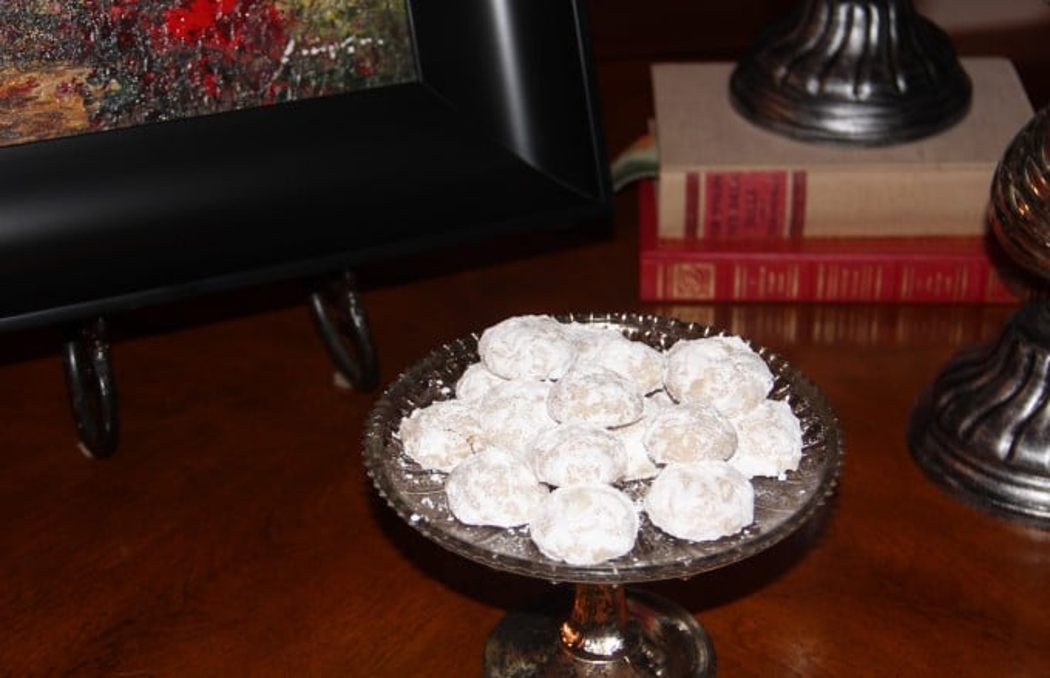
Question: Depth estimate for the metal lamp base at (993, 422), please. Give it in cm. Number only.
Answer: 121.3

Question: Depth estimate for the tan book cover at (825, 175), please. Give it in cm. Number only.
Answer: 134.3

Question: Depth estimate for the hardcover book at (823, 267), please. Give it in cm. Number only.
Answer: 134.8

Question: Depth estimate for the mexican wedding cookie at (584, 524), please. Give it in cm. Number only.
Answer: 98.5

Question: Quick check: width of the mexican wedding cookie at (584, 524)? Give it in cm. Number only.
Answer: 4.4

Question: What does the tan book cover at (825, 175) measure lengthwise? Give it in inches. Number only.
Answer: 7.4

